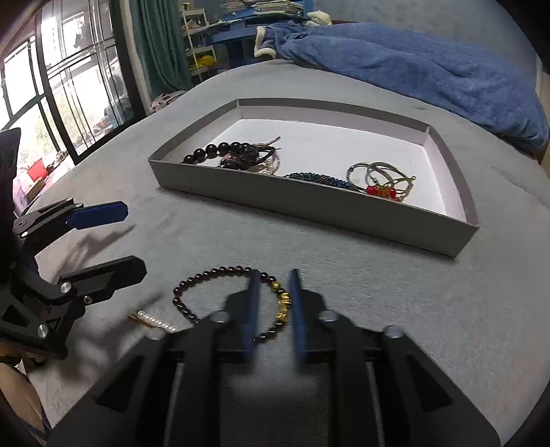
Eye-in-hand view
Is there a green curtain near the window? Yes, a green curtain hangs beside the window.
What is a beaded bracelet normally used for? It is worn around the wrist as jewelry.
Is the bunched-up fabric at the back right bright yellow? No, that fabric is blue.
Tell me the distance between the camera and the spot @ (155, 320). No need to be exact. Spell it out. one hundred eight millimetres
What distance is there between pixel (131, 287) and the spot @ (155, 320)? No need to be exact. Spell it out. thirty-nine millimetres
